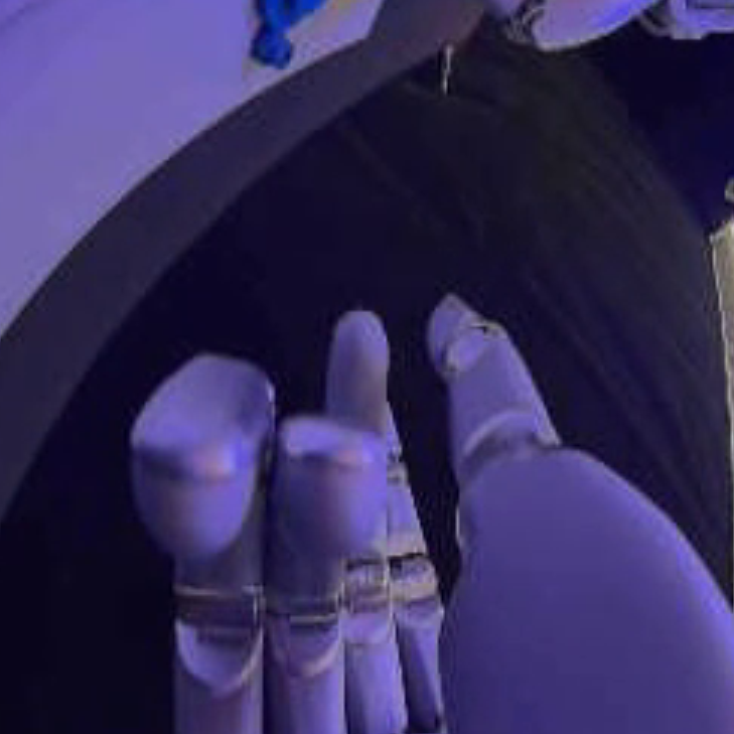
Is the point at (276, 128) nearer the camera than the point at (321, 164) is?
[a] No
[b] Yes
[b]
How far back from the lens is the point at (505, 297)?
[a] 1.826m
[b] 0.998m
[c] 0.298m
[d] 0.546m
[b]
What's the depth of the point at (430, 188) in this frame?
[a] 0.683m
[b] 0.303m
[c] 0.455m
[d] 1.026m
[d]
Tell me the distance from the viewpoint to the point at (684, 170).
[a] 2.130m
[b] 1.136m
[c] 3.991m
[a]
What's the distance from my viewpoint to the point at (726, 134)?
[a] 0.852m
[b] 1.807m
[b]
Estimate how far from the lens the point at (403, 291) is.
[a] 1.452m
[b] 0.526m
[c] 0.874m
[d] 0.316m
[c]
